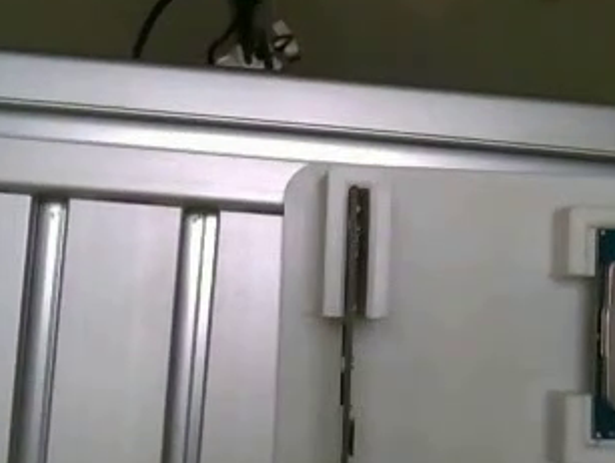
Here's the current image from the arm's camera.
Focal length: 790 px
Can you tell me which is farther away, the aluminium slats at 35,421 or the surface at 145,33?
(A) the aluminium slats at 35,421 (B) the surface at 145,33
B
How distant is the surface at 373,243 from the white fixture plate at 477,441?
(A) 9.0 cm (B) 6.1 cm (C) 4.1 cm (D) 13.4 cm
B
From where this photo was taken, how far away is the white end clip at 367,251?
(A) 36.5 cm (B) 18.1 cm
B
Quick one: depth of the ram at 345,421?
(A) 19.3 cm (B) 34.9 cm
A
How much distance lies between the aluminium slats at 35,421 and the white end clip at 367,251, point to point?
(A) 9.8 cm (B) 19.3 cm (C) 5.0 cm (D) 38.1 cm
A
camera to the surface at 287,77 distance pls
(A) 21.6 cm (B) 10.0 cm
A
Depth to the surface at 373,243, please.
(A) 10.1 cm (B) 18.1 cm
B
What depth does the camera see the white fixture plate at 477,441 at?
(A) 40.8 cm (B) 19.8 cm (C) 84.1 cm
B
